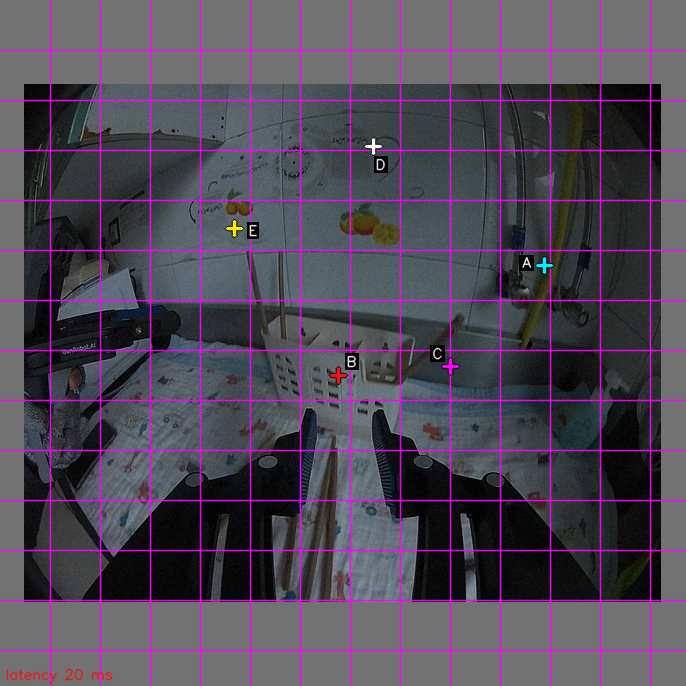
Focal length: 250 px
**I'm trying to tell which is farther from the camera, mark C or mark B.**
mark C

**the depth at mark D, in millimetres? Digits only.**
269

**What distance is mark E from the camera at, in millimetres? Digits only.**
391

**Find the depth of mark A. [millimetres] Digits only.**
289

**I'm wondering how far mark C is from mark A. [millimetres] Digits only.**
259

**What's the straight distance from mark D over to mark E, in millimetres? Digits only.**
292

